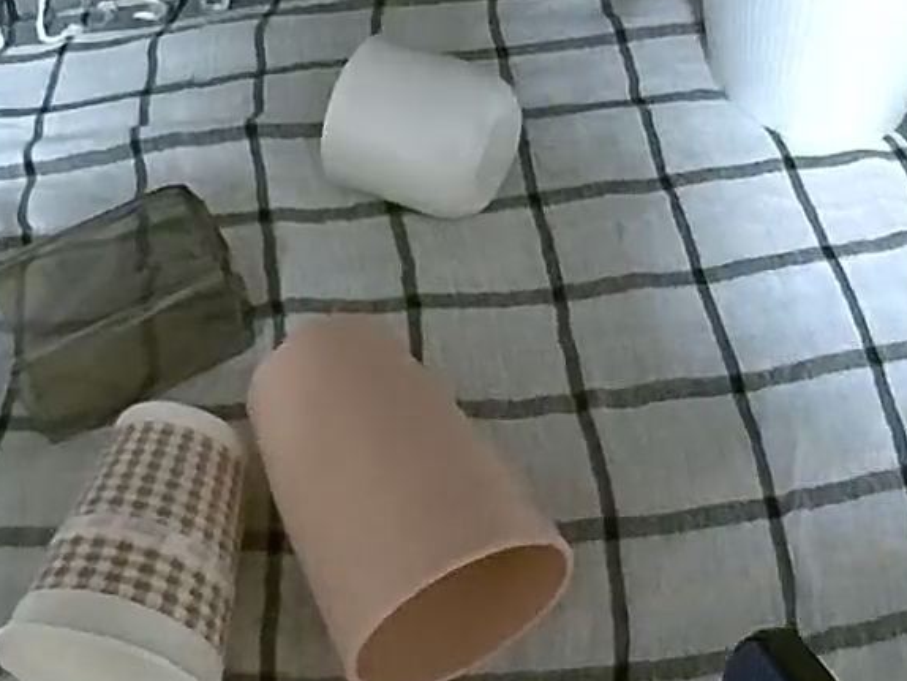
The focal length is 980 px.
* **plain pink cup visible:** Yes
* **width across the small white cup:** 0.079 meters
